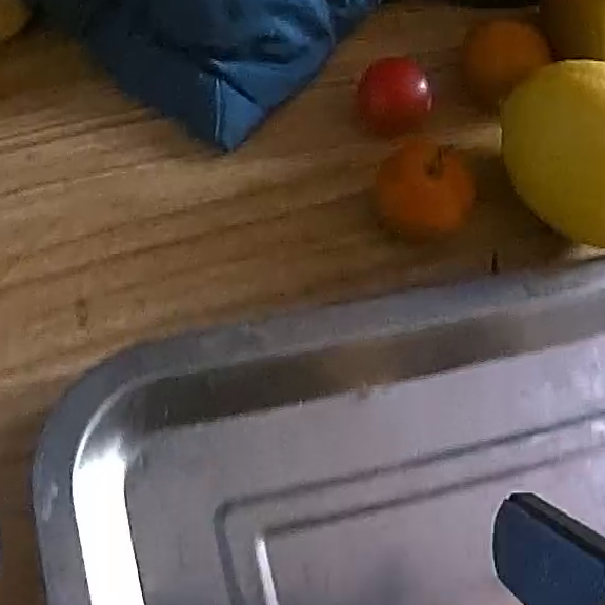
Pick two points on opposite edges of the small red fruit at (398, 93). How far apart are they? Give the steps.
Actual size ≈ 2.5 cm
Opposite edges: (355, 111), (429, 82)
Size in pixels = √((429 - 355)² + (111 - 82)²) = 79 px
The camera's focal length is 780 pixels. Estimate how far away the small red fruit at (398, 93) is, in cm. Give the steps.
Depth = focal length × actual size / size in pixels = 780 × 2.5 / 79 = 24.7 cm
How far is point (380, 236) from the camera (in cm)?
23.0
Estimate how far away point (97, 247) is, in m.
0.226
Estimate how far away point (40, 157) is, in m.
0.239
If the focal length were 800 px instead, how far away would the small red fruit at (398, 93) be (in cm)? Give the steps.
Depth = focal length × actual size / size in pixels = 800 × 2.5 / 79 = 25.3 cm
